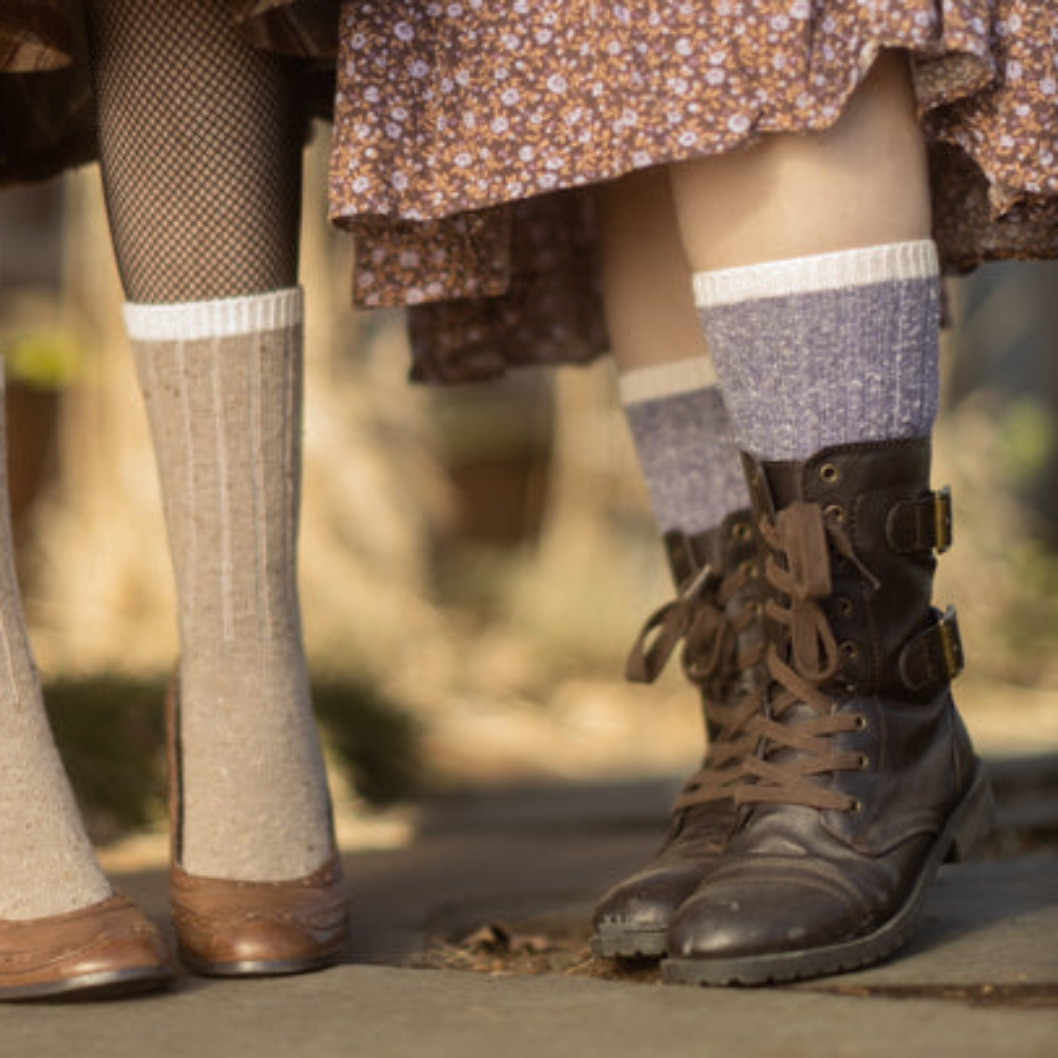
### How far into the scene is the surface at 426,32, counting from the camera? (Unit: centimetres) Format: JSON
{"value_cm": 130.2}

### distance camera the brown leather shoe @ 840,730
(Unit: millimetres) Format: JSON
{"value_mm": 1271}

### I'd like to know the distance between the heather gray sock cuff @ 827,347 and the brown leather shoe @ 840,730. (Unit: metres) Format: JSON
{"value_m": 0.159}

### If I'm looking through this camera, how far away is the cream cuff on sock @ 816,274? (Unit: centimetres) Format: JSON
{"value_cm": 127.6}

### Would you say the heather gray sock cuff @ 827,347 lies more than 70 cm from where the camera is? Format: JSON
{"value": true}

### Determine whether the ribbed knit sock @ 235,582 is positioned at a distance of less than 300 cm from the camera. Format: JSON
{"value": true}

